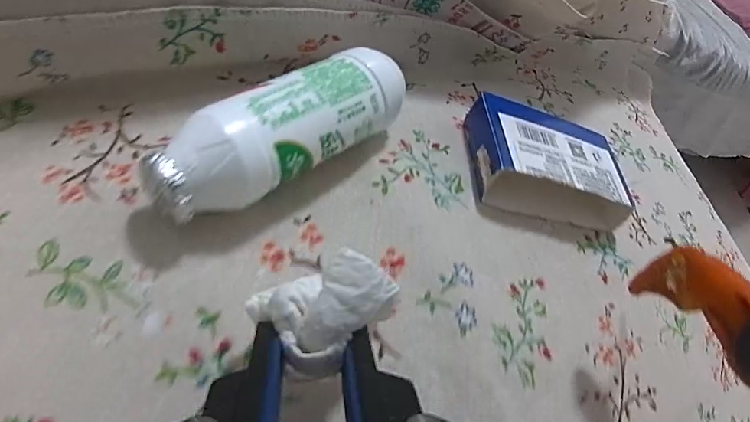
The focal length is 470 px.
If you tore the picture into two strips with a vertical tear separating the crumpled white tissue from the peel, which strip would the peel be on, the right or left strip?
right

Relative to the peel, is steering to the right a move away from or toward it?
toward

